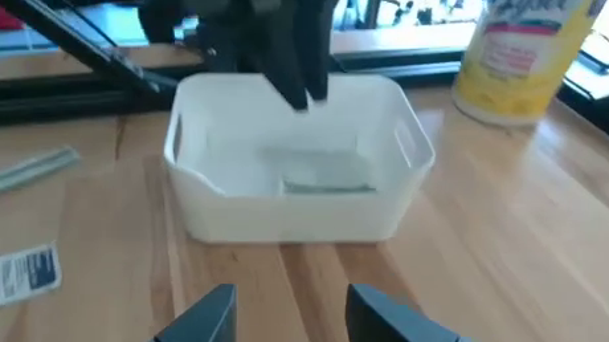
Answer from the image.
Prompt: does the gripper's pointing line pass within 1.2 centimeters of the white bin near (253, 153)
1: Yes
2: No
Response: 2

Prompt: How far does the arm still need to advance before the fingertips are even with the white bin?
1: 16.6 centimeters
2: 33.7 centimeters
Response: 2

